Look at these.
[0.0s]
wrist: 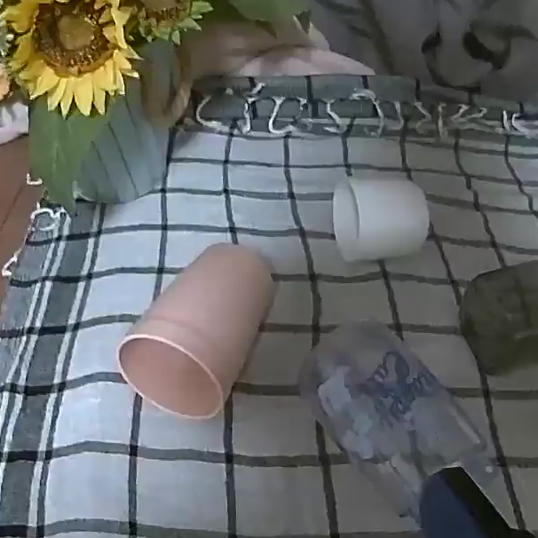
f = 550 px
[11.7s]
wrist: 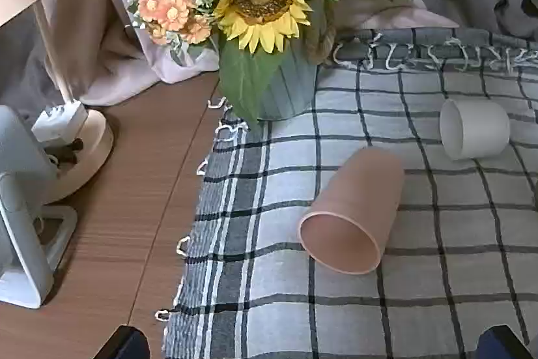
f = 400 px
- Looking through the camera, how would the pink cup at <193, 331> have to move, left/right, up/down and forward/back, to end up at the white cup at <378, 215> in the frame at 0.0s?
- 134 mm right, 82 mm up, 72 mm forward
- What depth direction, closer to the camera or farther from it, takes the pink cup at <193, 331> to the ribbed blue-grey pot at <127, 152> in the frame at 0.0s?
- farther
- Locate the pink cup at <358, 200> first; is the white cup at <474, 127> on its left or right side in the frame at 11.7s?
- right
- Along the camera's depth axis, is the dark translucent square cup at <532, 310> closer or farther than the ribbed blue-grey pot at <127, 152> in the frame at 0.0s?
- closer
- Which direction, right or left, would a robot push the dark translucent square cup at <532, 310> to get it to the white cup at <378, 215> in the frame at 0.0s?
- left
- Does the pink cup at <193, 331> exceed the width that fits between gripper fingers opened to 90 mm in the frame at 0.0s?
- no
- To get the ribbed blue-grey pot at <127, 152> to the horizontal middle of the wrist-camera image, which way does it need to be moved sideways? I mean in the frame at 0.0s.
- right
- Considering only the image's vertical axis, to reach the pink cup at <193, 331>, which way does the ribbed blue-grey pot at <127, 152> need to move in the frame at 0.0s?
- down
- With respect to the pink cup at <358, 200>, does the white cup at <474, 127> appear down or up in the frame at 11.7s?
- up
